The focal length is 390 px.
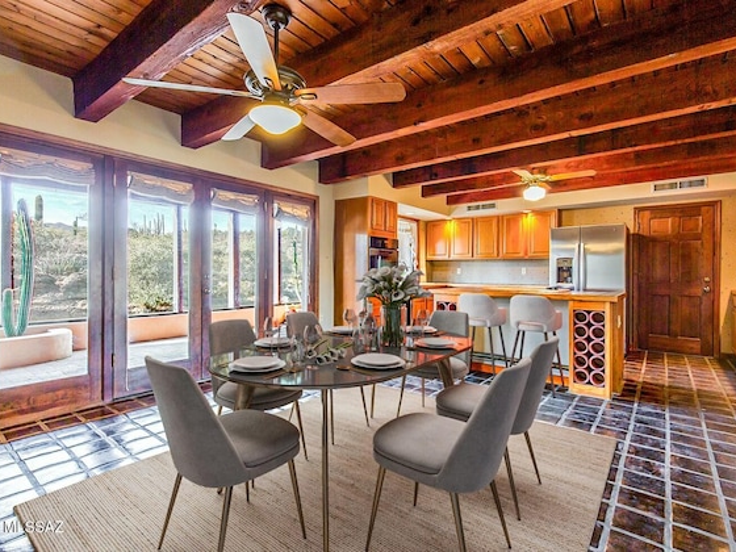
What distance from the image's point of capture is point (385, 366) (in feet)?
6.02

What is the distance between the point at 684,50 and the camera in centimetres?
211

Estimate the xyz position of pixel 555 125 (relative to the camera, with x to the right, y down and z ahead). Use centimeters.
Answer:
(160, -128, 333)

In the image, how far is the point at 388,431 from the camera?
1741mm

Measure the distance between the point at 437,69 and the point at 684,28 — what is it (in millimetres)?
1445

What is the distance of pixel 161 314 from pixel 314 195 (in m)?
2.42

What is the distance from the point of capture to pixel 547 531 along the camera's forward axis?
1776mm

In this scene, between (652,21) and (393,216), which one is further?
(393,216)

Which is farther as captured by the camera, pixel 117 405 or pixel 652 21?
pixel 117 405

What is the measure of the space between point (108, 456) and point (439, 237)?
605 centimetres

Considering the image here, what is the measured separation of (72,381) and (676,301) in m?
7.27

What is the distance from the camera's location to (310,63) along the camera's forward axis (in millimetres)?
2624

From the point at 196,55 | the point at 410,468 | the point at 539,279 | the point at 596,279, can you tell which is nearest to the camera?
the point at 410,468

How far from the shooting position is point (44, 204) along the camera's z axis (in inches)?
121

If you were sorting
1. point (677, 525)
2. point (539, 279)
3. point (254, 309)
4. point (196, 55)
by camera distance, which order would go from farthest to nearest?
point (539, 279) → point (254, 309) → point (196, 55) → point (677, 525)

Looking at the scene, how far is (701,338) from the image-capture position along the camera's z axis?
5402 mm

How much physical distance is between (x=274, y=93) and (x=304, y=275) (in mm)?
3216

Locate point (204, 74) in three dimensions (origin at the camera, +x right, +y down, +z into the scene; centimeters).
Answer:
(-125, -154, 301)

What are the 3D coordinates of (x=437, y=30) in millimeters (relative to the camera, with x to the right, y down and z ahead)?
(356, -1263, 2016)

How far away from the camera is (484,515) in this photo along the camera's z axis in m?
1.88

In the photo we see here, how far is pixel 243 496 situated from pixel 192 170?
312cm

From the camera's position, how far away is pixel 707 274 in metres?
5.36
